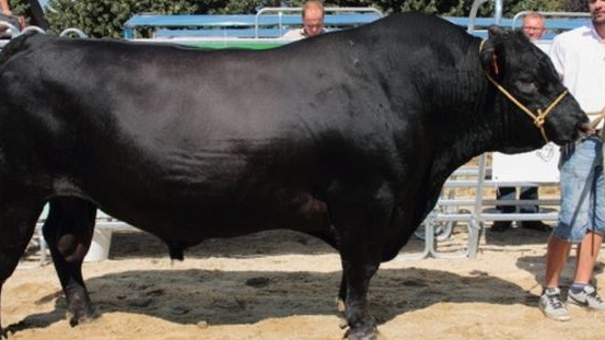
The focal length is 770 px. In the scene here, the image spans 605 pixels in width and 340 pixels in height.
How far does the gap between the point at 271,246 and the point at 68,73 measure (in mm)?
3294

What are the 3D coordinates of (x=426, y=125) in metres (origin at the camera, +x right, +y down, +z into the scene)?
(0.71, -0.26, 4.43)

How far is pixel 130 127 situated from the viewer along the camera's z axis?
4236 mm

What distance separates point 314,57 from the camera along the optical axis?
4.36 meters

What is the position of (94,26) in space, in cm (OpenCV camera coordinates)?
(-585, -403, 2198)

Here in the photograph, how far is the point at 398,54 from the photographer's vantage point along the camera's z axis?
14.3 ft

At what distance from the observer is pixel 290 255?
6.86m

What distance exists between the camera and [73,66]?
4.35 metres

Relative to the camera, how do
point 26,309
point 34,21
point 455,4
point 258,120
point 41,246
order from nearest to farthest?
point 258,120 → point 26,309 → point 41,246 → point 455,4 → point 34,21

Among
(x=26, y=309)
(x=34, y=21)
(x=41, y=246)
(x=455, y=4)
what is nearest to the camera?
(x=26, y=309)

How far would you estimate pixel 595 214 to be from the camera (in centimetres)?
506

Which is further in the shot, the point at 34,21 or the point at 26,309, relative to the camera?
the point at 34,21

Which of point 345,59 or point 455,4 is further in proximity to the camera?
point 455,4

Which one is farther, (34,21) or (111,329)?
(34,21)

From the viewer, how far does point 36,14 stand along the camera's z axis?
29.5m

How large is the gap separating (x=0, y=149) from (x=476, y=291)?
133 inches

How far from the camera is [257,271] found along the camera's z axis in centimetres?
625

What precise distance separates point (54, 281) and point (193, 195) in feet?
7.21

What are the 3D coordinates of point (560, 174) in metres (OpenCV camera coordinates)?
(1.69, 0.03, 5.03)

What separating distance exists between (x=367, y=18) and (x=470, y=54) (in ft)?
27.6

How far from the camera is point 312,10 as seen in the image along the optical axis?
22.1 ft

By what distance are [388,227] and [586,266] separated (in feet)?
5.22

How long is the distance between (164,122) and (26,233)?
110 cm
